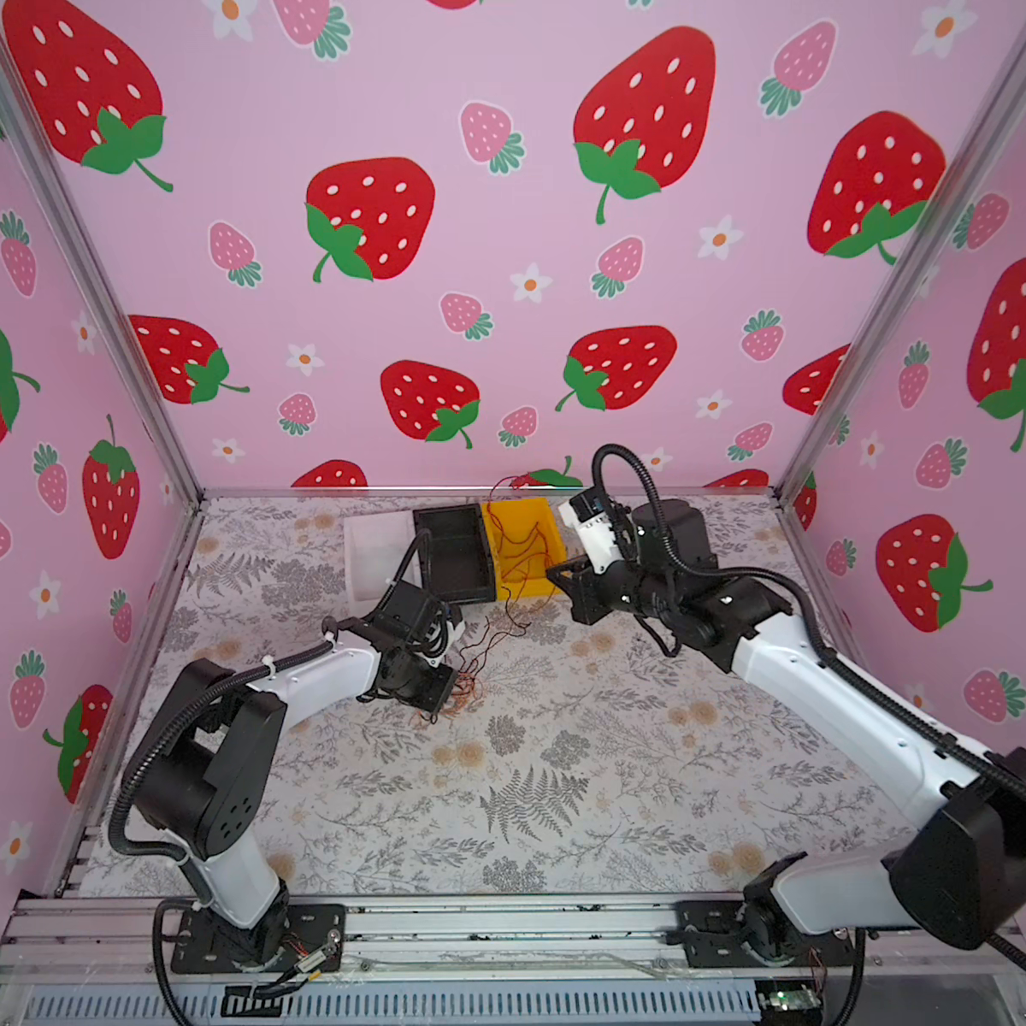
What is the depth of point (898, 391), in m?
0.962
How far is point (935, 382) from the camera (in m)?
0.901
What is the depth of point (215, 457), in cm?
120.4
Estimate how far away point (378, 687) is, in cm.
69.5
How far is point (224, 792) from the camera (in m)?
0.467
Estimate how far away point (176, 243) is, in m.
0.895
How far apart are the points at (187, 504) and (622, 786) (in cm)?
96.0
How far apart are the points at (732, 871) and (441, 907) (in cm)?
37.6
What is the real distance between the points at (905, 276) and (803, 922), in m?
0.883
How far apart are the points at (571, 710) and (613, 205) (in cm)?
72.5
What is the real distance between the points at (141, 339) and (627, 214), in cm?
77.6
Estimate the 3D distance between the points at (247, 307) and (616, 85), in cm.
59.5
